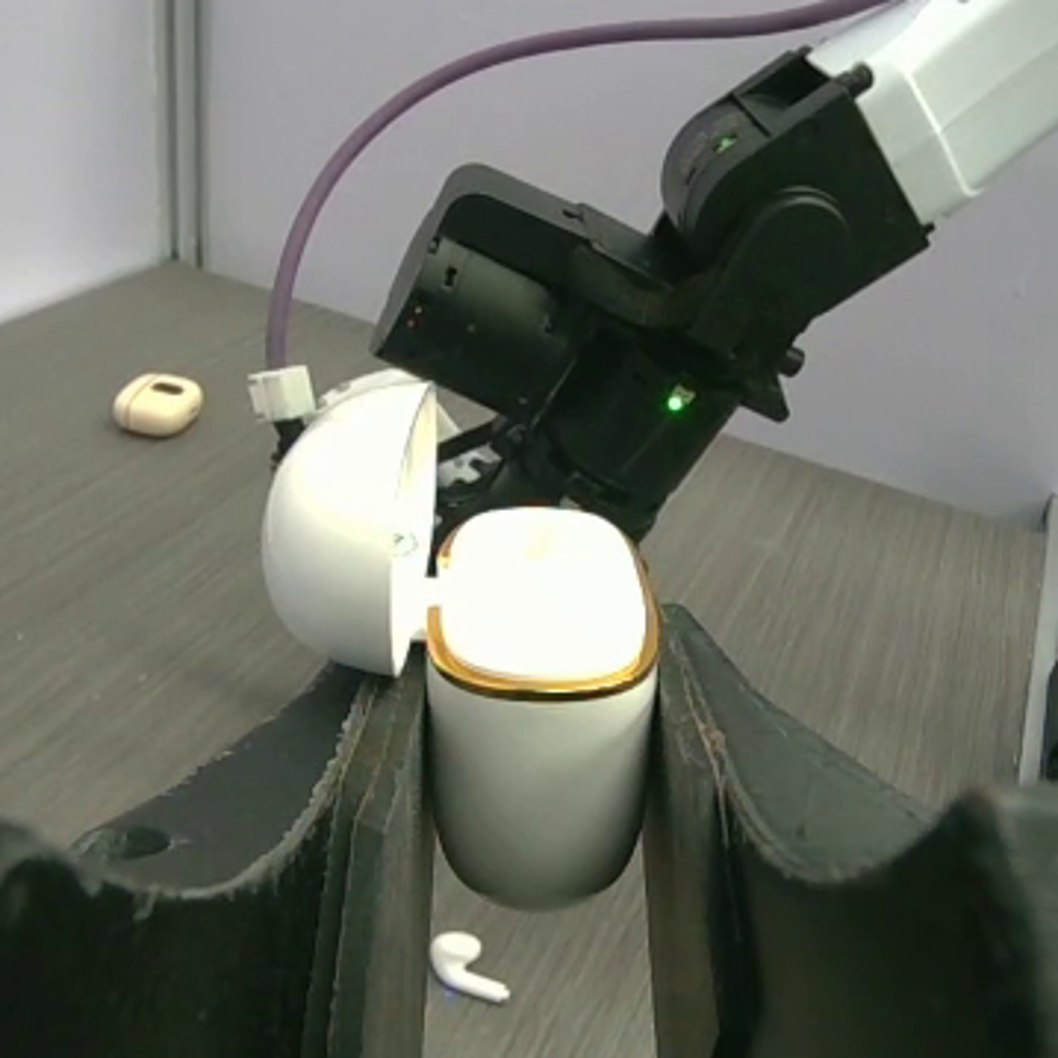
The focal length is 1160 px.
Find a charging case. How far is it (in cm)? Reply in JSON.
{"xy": [540, 617], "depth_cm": 11.0}
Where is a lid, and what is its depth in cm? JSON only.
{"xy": [358, 484], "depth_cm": 10.2}
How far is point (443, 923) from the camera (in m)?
0.419
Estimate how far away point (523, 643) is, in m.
0.106
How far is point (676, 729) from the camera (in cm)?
10.0
